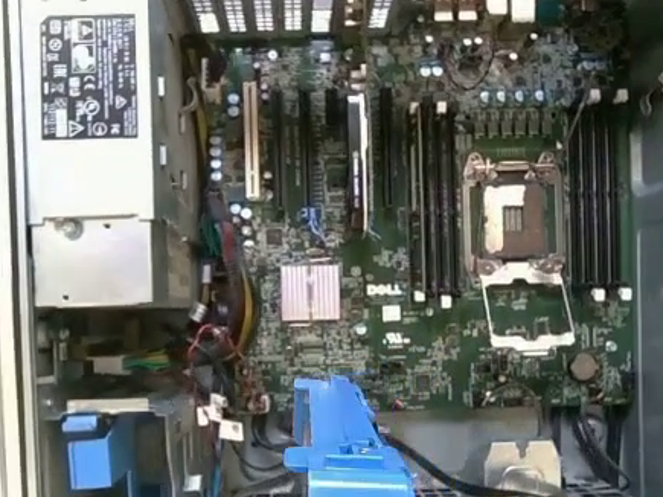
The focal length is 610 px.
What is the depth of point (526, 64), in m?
0.459
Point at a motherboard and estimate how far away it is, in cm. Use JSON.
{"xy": [421, 185], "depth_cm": 45.7}
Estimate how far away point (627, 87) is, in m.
0.456
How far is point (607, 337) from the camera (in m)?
0.468
